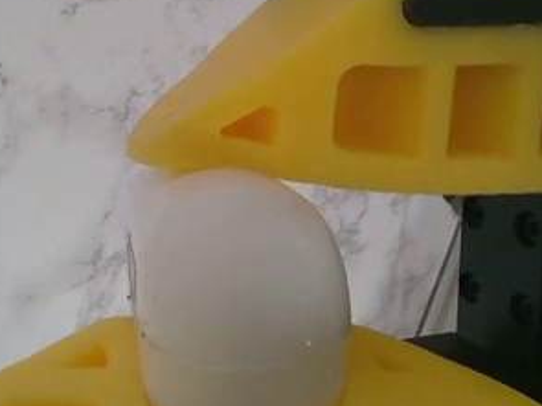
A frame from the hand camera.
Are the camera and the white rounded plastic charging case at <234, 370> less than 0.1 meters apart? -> yes
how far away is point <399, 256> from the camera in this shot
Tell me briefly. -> Around 0.610 meters.
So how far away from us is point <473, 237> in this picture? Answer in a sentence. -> I'd estimate 0.151 meters.
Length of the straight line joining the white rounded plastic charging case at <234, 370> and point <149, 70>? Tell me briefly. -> About 0.444 meters, straight-line.
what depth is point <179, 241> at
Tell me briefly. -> About 0.065 meters from the camera.
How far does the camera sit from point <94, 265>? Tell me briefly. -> About 0.414 meters.
